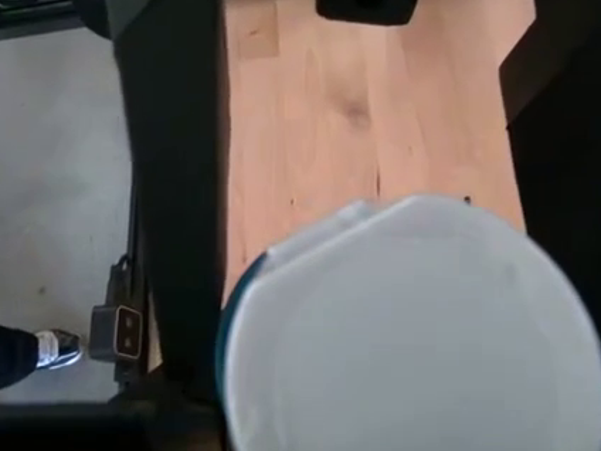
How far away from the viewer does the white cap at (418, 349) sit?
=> 4.8 cm or so.
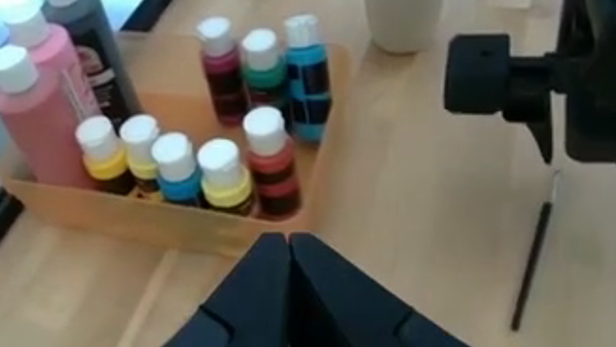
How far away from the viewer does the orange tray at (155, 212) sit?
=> 42.0 cm or so.
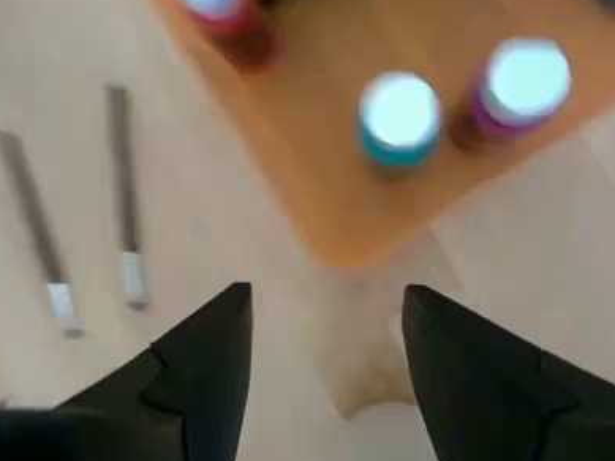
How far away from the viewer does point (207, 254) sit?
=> 30.4 cm or so.
